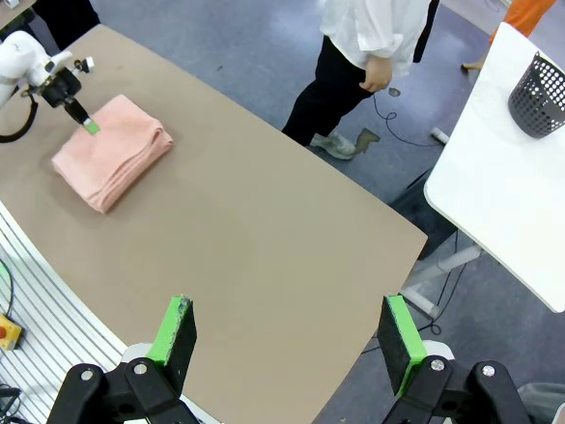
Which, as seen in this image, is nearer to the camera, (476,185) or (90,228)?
(90,228)

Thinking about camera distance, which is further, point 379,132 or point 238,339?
point 379,132

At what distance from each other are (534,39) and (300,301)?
377.4 cm

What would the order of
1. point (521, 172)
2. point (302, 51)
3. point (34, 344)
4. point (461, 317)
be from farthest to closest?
point (302, 51)
point (461, 317)
point (521, 172)
point (34, 344)

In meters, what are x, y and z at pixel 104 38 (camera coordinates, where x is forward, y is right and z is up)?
(0.916, -0.563, 0.556)

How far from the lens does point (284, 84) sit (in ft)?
6.63

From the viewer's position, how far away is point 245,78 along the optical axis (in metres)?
2.01

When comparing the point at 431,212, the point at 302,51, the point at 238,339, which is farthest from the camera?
the point at 302,51

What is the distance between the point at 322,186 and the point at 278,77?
1457 mm

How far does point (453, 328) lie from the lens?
1.64m

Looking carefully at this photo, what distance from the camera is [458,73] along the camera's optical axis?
7.488ft

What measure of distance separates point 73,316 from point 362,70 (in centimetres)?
111.0

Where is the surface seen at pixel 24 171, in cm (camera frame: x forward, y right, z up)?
(73.1, -67.0, 10.8)

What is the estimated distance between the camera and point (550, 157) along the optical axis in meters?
0.96

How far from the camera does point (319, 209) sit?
78.0 cm

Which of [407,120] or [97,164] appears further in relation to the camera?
[407,120]

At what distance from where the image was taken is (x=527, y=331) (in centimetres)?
166.8

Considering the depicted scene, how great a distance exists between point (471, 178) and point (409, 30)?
458 millimetres

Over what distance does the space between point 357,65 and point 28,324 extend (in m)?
1.21

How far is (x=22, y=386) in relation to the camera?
661 millimetres

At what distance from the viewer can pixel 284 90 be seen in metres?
2.00

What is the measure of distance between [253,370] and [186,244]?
0.964ft

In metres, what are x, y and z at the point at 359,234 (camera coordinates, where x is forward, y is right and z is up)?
(0.769, 0.173, -0.049)
